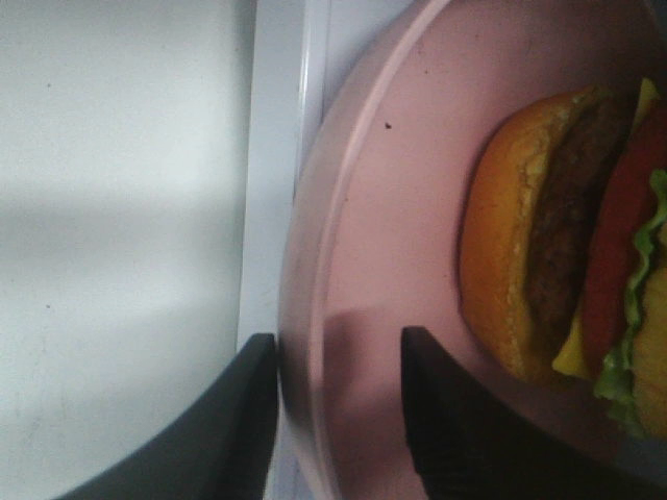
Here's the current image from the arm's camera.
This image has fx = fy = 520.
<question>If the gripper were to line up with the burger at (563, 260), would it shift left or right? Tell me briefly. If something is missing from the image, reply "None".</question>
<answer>Right, that's it.</answer>
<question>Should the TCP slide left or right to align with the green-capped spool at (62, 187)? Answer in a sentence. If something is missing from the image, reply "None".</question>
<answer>None</answer>
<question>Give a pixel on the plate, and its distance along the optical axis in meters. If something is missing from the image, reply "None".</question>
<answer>(396, 197), 0.17 meters</answer>
